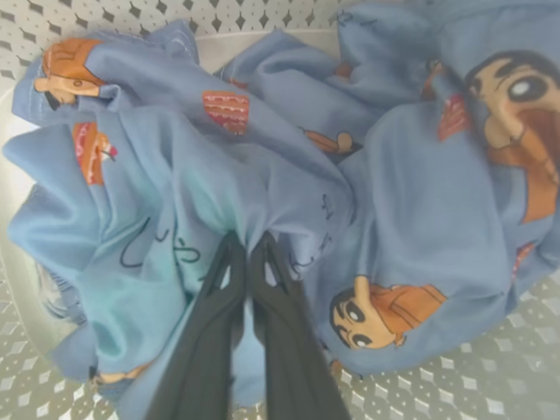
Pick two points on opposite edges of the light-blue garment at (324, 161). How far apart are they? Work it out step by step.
Actual size ≈ 14.5 cm
Edge pixels: (301, 44), (367, 373)
Apparent size = √((367 − 301)² + (373 − 44)²) = 336 px
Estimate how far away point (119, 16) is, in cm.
15.1
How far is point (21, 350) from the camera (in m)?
0.164
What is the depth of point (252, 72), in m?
0.163
